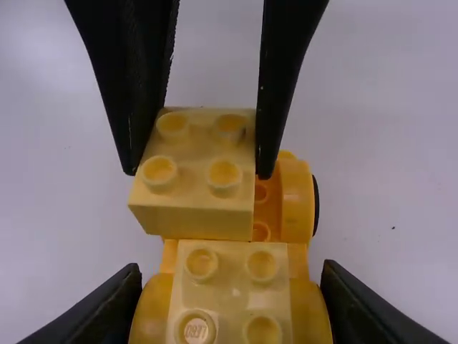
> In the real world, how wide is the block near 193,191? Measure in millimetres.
Approx. 29mm.
